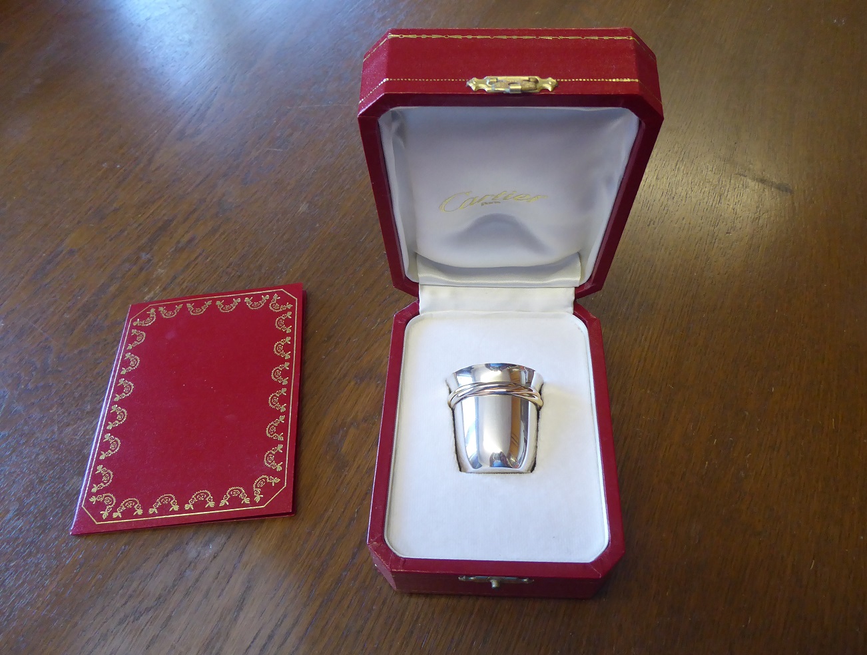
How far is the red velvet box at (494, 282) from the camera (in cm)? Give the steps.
Edges: (509, 28), (509, 597)
Physical size ~ 20.2 cm
Size in pixels = 597 - 28 = 569 px
Focal length ~ 630 px
Depth = focal length * physical size / size in pixels = 630 * 20.2 / 569 = 22.4 cm
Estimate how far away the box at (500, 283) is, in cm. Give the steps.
Edges: (510, 28), (510, 595)
Physical size ~ 20.2 cm
Size in pixels = 595 - 28 = 567 px
Depth = focal length * physical size / size in pixels = 630 * 20.2 / 567 = 22.4 cm
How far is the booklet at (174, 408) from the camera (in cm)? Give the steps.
Edges: (188, 297), (188, 523)
Physical size ~ 10.7 cm
Size in pixels = 523 - 297 = 226 px
Depth = focal length * physical size / size in pixels = 630 * 10.7 / 226 = 29.8 cm
